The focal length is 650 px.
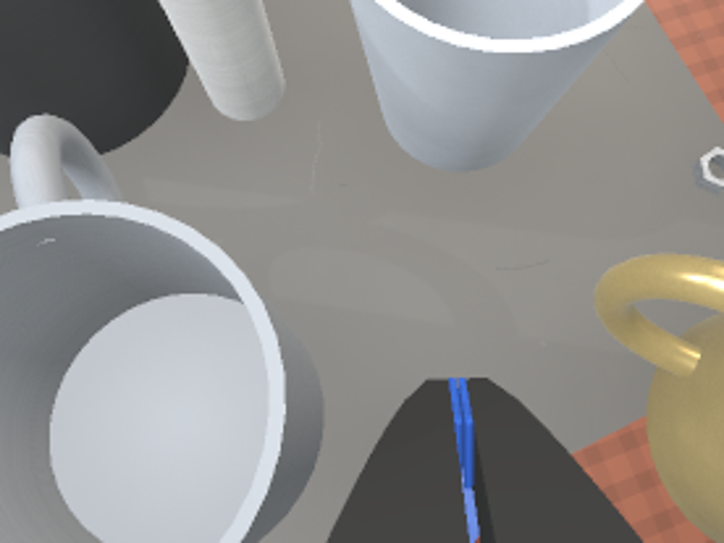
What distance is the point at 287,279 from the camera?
20.9 centimetres

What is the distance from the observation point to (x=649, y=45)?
22.5 centimetres

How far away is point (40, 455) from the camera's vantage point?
19.0 centimetres

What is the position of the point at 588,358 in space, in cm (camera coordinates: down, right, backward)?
(2.7, 7.1, -20.0)

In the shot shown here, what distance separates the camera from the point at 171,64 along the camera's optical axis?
0.708 ft

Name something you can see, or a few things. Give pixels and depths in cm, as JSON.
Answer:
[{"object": "nut", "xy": [722, 163], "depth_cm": 21.1}, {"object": "mug", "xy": [61, 423], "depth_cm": 19.7}]

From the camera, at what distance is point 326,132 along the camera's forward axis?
8.70 inches

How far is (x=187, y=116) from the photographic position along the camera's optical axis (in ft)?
0.735

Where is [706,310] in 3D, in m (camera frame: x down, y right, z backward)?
(0.013, 0.111, -0.202)

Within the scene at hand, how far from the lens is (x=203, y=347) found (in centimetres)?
20.1

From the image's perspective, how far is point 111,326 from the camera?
203 mm
